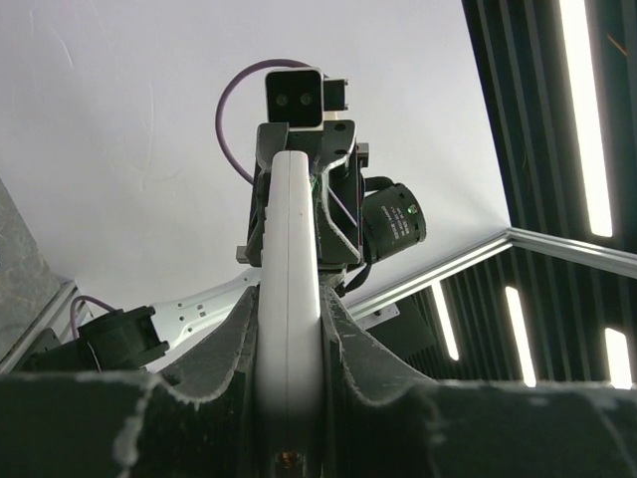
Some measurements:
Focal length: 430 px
point <552, 83> depth value ... 223.0 centimetres
viewer distance to point <304, 212> ... 14.9 centimetres
more distant: point <624, 347> or point <121, 119> ... Point <624, 347>
foreground pick, point <614, 390> vs point <165, 214> ... Point <614, 390>
point <369, 128> distance from lens ... 89.0 centimetres
